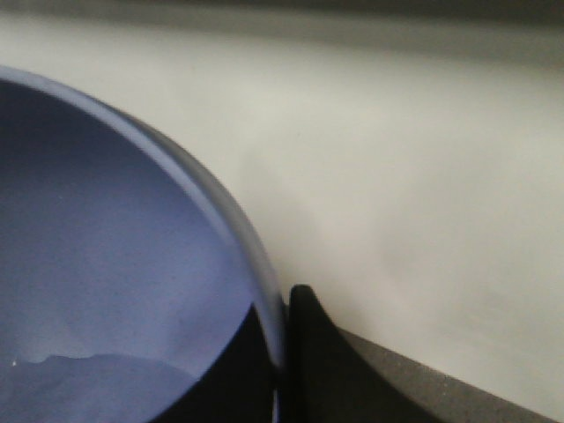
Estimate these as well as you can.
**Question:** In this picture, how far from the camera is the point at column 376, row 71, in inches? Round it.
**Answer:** Its depth is about 11 inches.

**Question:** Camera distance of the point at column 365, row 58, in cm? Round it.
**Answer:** Depth: 28 centimetres.

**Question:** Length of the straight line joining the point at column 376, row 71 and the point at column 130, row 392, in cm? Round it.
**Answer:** Close to 23 centimetres.

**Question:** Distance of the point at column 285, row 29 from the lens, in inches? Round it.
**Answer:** Estimated at 12 inches.

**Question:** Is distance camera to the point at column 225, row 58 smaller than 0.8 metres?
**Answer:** Yes

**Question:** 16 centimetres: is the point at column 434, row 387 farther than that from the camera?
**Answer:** Yes

